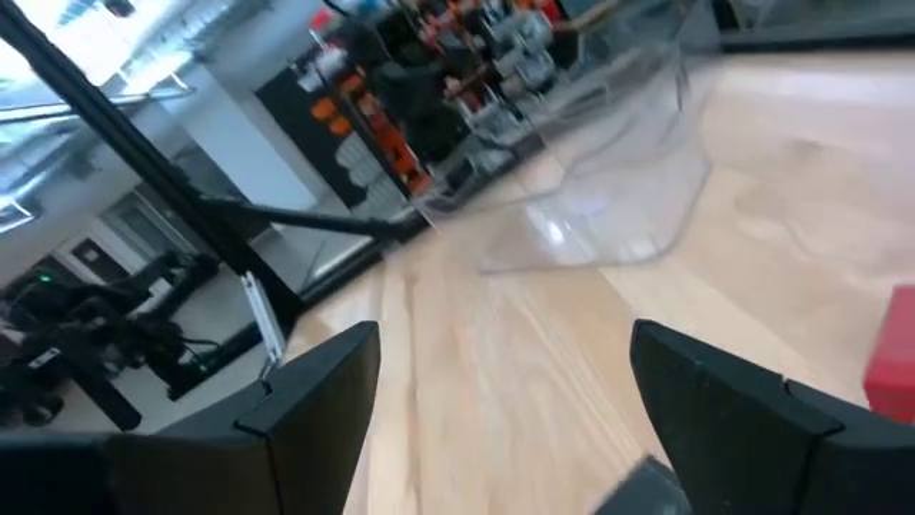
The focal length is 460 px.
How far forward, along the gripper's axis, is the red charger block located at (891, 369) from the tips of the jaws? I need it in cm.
5.5
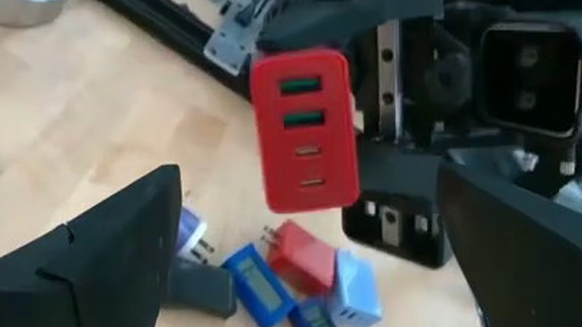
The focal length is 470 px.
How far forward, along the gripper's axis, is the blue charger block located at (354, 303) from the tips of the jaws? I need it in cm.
21.7
